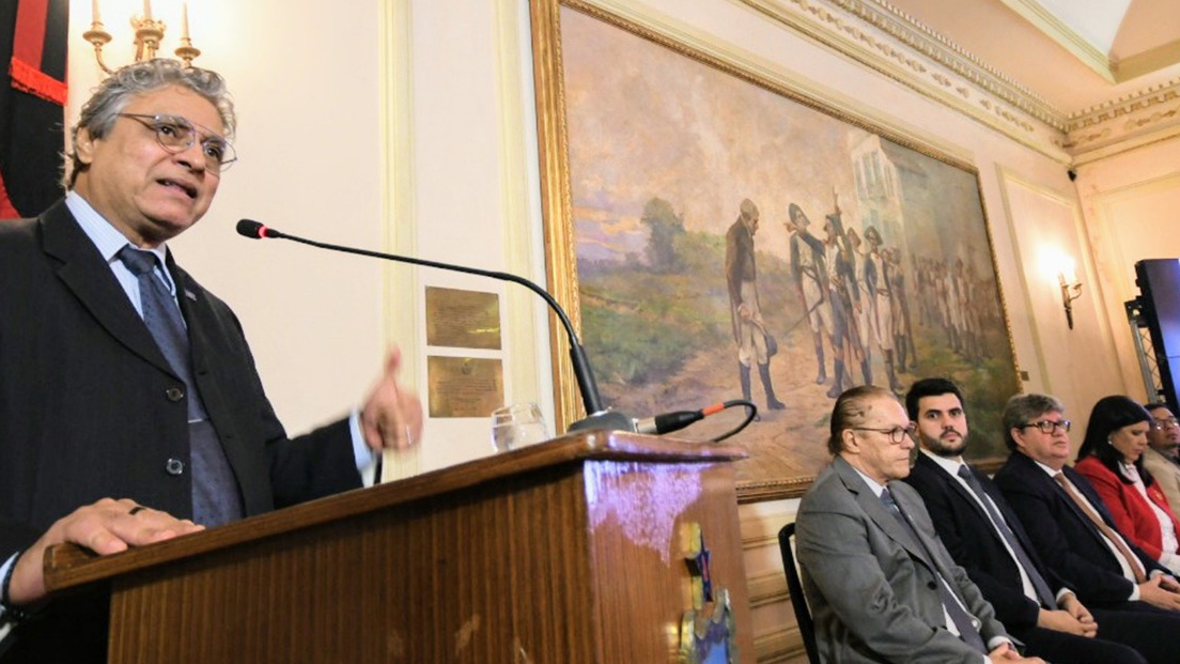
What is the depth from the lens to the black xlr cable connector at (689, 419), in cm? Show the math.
Edges: (637, 432), (757, 408)
Real span parallel to the image plane ≈ 18.9 cm
Apparent span = √((757 − 637)² + (432 − 408)²) = 122 px
Focal length ≈ 890 px
Distance = focal length × real span / apparent span = 890 × 18.9 / 122 = 137.9 cm
